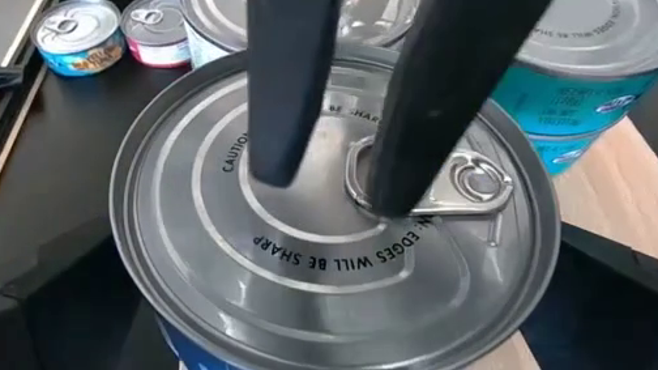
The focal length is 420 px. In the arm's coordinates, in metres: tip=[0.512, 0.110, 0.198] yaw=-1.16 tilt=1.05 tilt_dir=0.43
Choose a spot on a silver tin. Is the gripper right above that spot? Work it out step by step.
Silver tin: at (337, 215)
Spot straight below the gripper: (320, 213)
Gap right in the picture ≈ 0.003 m
Gap up in the picture ≈ -0.014 m
Picture right, in the arm's axes = (cos(yaw), sin(yaw)) = (cos(-1.16), sin(-1.16)) = (0.399, -0.917)
Picture up, in the arm's axes = (-sin(yaw), cos(yaw)) = (0.917, 0.399)
Move = gap right × picture right + gap up × picture up = 0.003 × (0.399, -0.917) + (-0.014) × (0.917, 0.399) = (-0.012, -0.008) m
Goal = tip + move = (0.512, 0.110) + (-0.012, -0.008) = (0.500, 0.102) m
Length of the move = √((-0.012)² + (-0.008)²) = 0.014 m
Lined up (within 0.02 m)? 0.014 < 0.02, so yes
